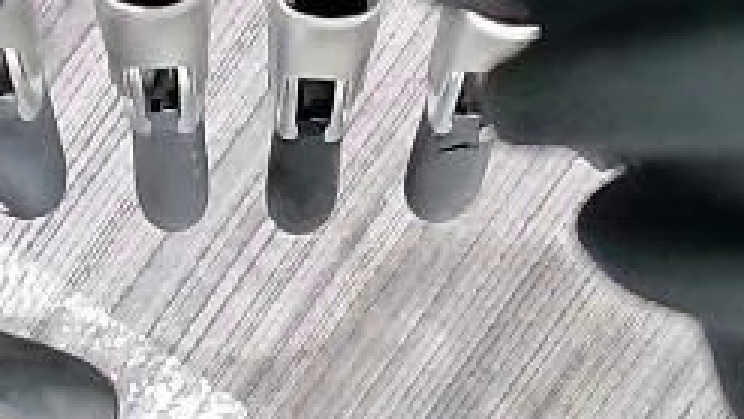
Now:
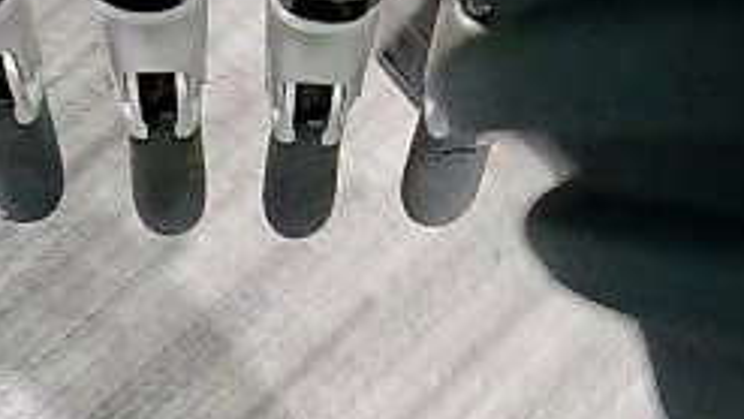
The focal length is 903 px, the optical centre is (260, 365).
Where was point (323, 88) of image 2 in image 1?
on the gripper
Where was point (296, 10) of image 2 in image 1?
on the gripper
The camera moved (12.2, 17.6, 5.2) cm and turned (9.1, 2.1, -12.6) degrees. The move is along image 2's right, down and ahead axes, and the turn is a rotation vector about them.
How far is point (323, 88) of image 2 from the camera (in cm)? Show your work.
Same point in image 1: it moves with the camera, so can't triangulate
Depth by eye ≈ 15.6 cm
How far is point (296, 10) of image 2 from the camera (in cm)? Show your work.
Same point in image 1: it moves with the camera, so can't triangulate
Depth by eye ≈ 13.7 cm
